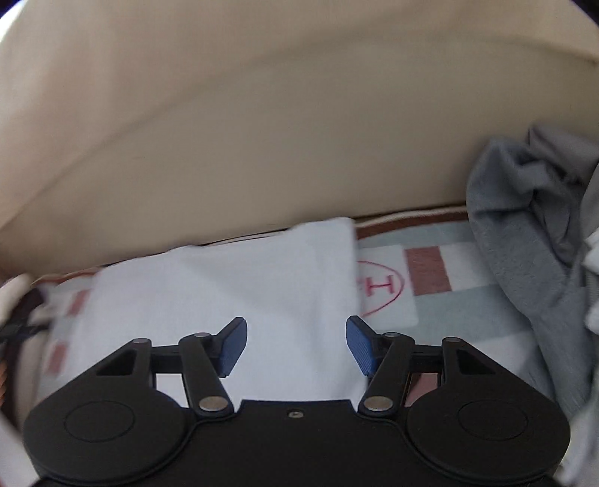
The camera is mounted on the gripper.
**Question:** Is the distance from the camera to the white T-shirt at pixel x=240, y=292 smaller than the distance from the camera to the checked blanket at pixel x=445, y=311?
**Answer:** no

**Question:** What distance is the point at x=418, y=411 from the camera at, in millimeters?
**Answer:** ~50 mm

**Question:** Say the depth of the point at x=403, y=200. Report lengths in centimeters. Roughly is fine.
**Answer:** ~33 cm

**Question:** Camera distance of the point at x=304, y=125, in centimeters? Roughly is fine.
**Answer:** ~27 cm

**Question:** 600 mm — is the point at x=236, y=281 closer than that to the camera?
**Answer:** yes

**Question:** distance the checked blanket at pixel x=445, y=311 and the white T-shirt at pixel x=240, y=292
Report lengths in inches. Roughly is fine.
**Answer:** ~9 in

